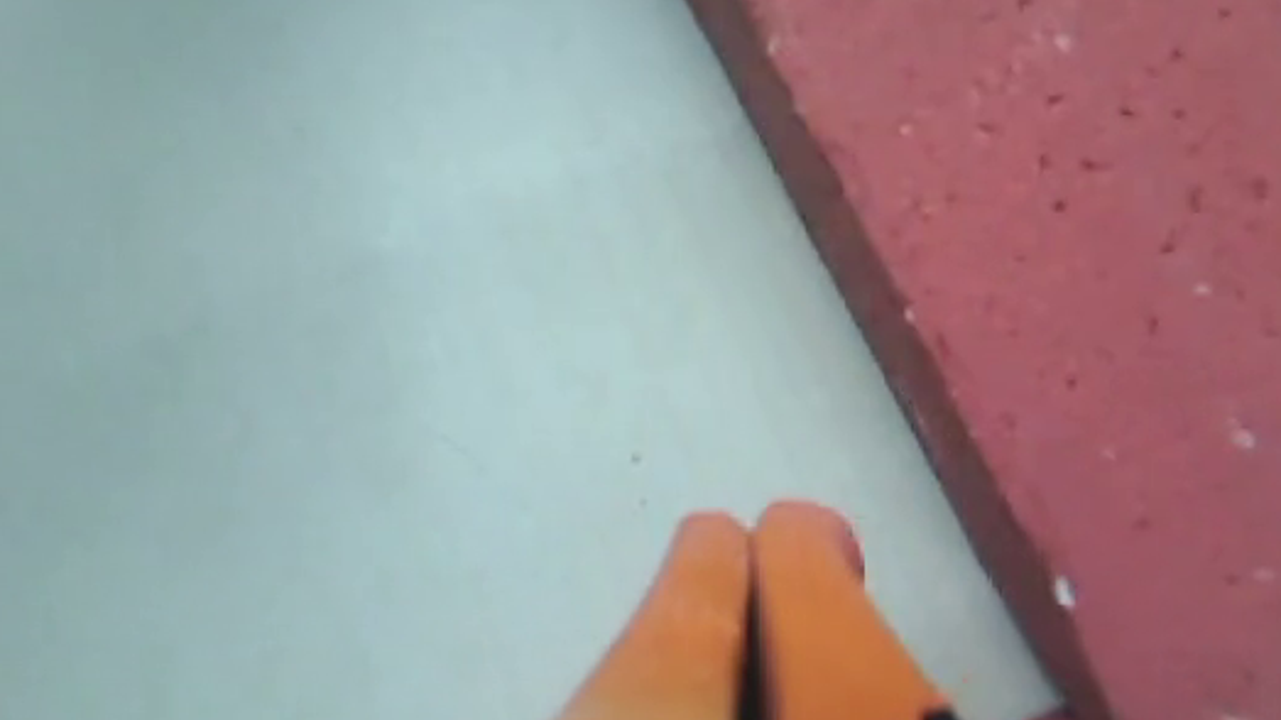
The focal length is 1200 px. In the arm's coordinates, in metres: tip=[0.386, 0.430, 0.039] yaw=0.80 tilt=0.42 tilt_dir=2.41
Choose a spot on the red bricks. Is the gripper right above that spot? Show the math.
Red bricks: pixel (1206, 160)
Going straight down, the gripper lands at: (760, 523)
Error right in the image ~ 0.048 m
Error up in the image ~ 0.047 m
Image right, in the arm's axes = (cos(yaw), sin(yaw)) = (cos(0.80), sin(0.80)) = (0.697, 0.717)
Image up, in the arm's axes = (-sin(yaw), cos(yaw)) = (-0.717, 0.697)
Move = error right * image right + error up * image up = 0.048 * (0.697, 0.717) + 0.047 * (-0.717, 0.697) = (0.000, 0.067) m
Goal = tip + move = (0.386, 0.430) + (0.000, 0.067) = (0.386, 0.497) m
Distance to move = sqrt(0.000**2 + 0.067**2) = 0.067 m
Lined up (within 0.02 m)? 0.067 >= 0.02, so no
